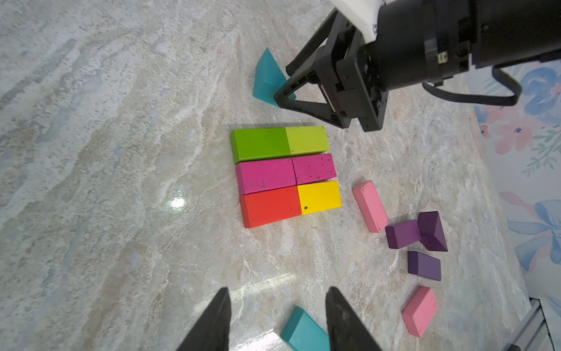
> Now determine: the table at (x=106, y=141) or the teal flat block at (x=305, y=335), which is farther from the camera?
It would be the teal flat block.
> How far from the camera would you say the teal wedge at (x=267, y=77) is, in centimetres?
Depth: 23.0 centimetres.
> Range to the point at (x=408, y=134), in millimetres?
Around 396 millimetres.
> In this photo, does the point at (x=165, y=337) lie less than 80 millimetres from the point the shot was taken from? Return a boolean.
false
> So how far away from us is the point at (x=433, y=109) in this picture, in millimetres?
About 465 millimetres from the camera.
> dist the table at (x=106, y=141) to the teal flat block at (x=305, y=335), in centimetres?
It's about 23.2 centimetres.
